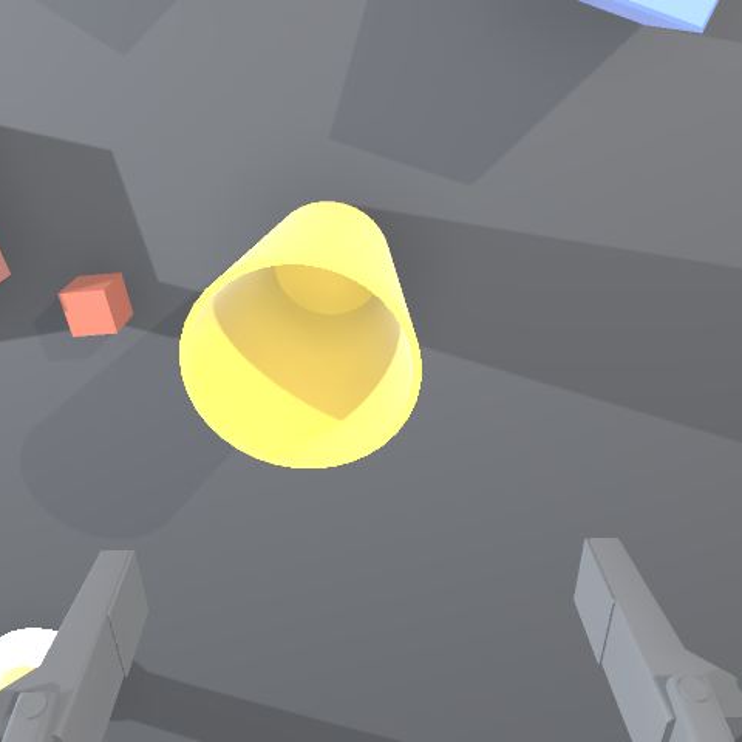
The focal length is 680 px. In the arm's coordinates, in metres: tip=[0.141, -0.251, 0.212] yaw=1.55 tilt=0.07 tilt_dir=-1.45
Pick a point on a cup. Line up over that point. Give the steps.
Cup: at (305, 343)
Where the gripper would land: (382, 268)
Error right in the picture ≈ -0.035 m
Error up in the picture ≈ -0.027 m
Picture right, in the arm's axes = (cos(yaw), sin(yaw)) = (cos(1.55), sin(1.55)) = (0.021, 1.000)
Picture up, in the arm's axes = (-sin(yaw), cos(yaw)) = (-1.000, 0.021)
Move = error right × picture right + error up × picture up = -0.035 × (0.021, 1.000) + (-0.027) × (-1.000, 0.021) = (0.026, -0.036) m
New position = tip + move = (0.141, -0.251) + (0.026, -0.036) = (0.167, -0.287) m
Distance to move = √(0.026² + (-0.036)²) = 0.044 m
Lined up already (within 0.02 m)? 0.044 ≥ 0.02, so no
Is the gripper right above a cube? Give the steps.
Cube: at (96, 305)
Where the gripper would land: (382, 268)
Error right in the picture ≈ -0.138 m
Error up in the picture ≈ -0.011 m
Picture right, in the arm's axes = (cos(yaw), sin(yaw)) = (cos(1.55), sin(1.55)) = (0.021, 1.000)
Picture up, in the arm's axes = (-sin(yaw), cos(yaw)) = (-1.000, 0.021)
Move = error right × picture right + error up × picture up = -0.138 × (0.021, 1.000) + (-0.011) × (-1.000, 0.021) = (0.008, -0.138) m
New position = tip + move = (0.141, -0.251) + (0.008, -0.138) = (0.149, -0.389) m
Distance to move = √(0.008² + (-0.138)²) = 0.138 m
Lined up (within 0.02 m)? 0.138 ≥ 0.02, so no
